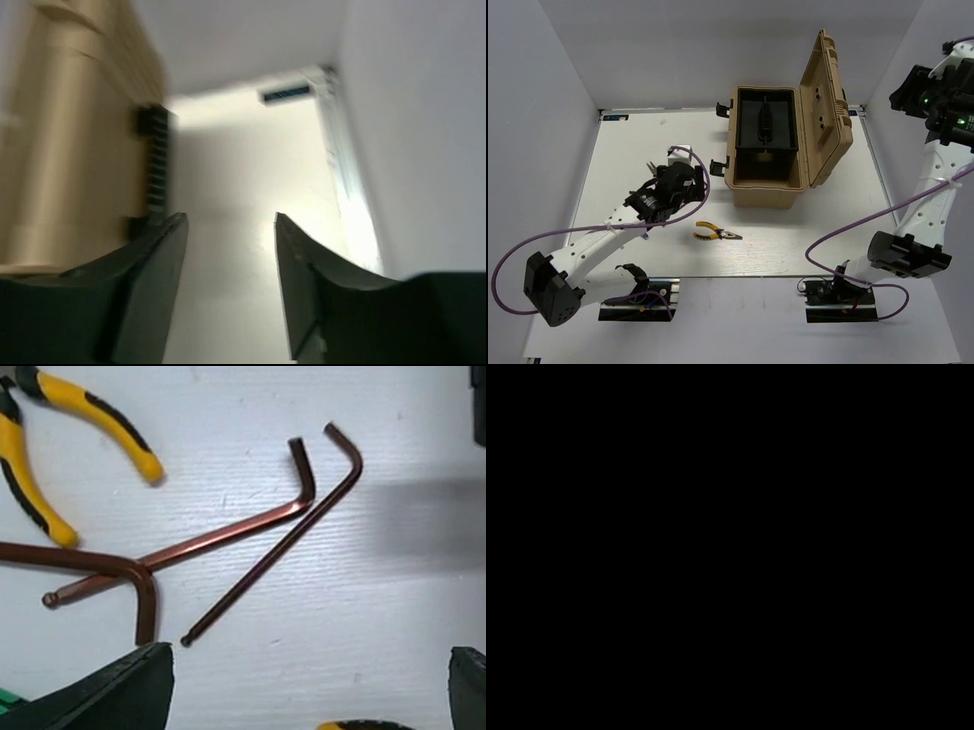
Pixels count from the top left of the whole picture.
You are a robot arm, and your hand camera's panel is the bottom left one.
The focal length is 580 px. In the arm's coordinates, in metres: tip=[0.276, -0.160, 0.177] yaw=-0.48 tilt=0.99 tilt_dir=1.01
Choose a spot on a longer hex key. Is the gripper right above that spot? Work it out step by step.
Longer hex key: pixel (3, 550)
Going straight down, the gripper lands at: (289, 654)
Gap right in the image ≈ -0.152 m
Gap up in the image ≈ 0.054 m
Image right, in the arm's axes = (cos(yaw), sin(yaw)) = (cos(-0.48), sin(-0.48)) = (0.887, -0.462)
Image up, in the arm's axes = (-sin(yaw), cos(yaw)) = (0.462, 0.887)
Move = gap right · image right + gap up · image up = -0.152 · (0.887, -0.462) + 0.054 · (0.462, 0.887) = (-0.110, 0.118) m
New position = tip + move = (0.276, -0.160) + (-0.110, 0.118) = (0.166, -0.042) m
Length of the move = √((-0.110)² + 0.118²) = 0.161 m
Lined up (within 0.02 m)? 0.161 ≥ 0.02, so no
